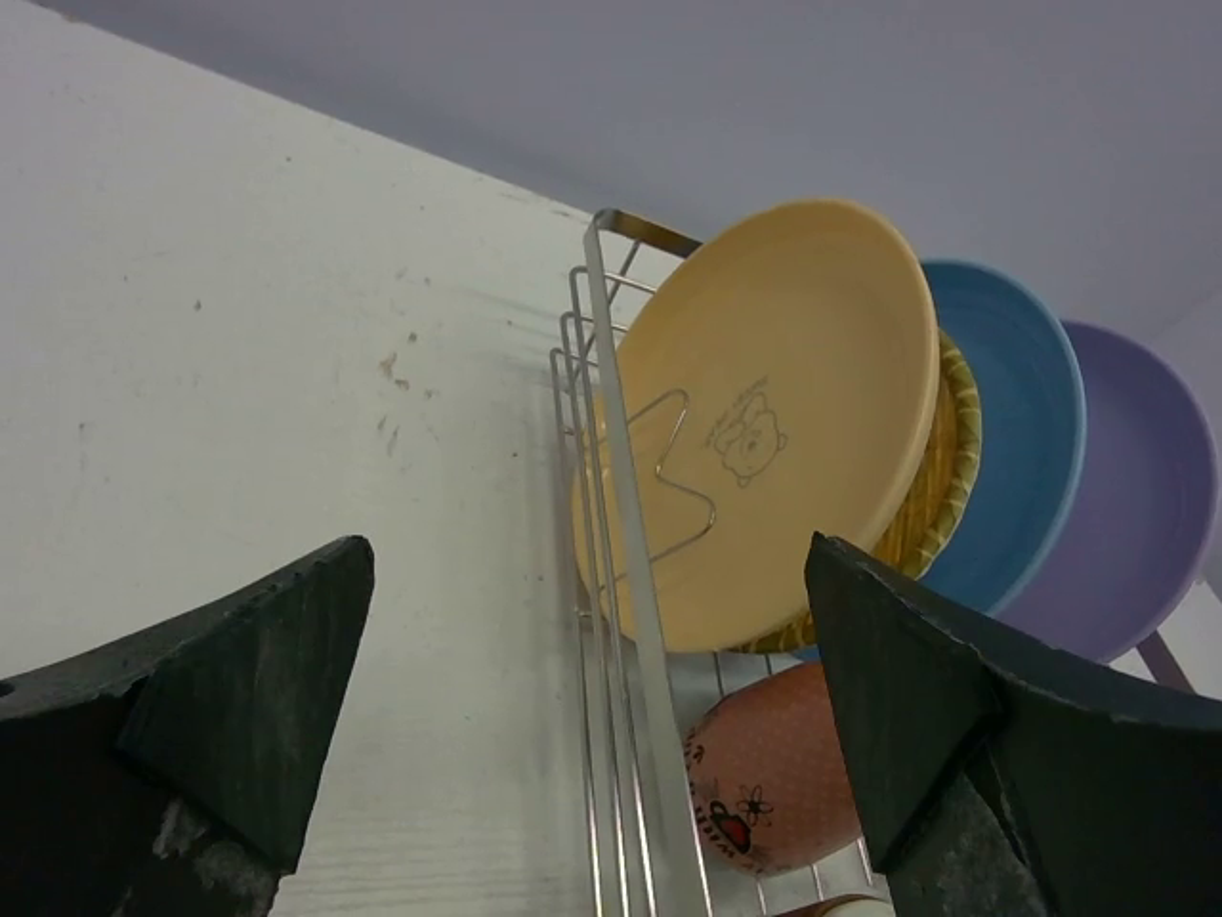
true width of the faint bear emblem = 1.2 inches
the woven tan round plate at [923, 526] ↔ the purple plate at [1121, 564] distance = 5.2 inches
